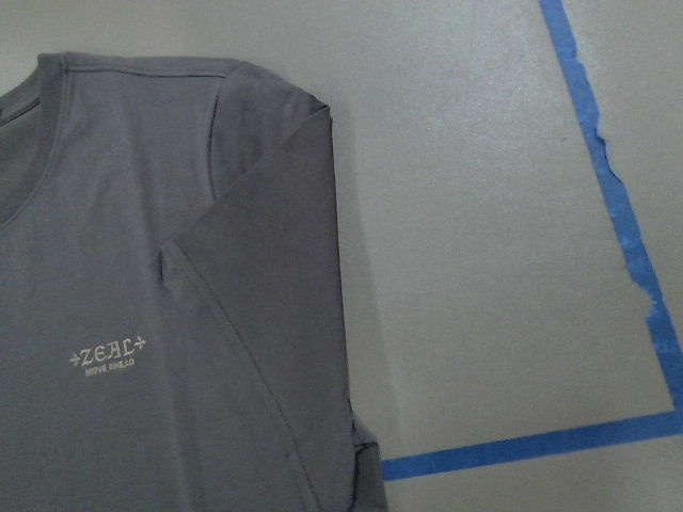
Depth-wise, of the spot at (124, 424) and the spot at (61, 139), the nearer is the spot at (124, 424).
